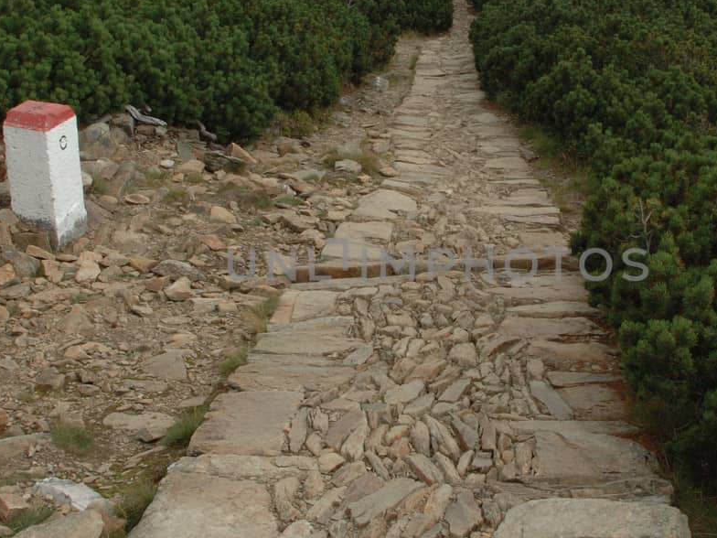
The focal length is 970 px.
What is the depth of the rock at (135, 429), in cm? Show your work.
Endpoints: (102, 422), (176, 422)
Actual size ~ 38.0 cm
Apparent size = 176 - 102 = 74 px
Depth = focal length * actual size / apparent size = 970 * 38.0 / 74 = 498.1 cm
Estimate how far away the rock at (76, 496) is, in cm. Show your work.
Endpoints: (33, 488), (108, 503)
Actual size ~ 34.3 cm
Apparent size = sqrt((108 - 33)**2 + (503 - 488)**2) = 76 px
Depth = focal length * actual size / apparent size = 970 * 34.3 / 76 = 437.8 cm
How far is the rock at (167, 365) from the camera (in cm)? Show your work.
Endpoints: (142, 365), (186, 365)
Actual size ~ 25.2 cm
Apparent size = 186 - 142 = 44 px
Depth = focal length * actual size / apparent size = 970 * 25.2 / 44 = 555.5 cm
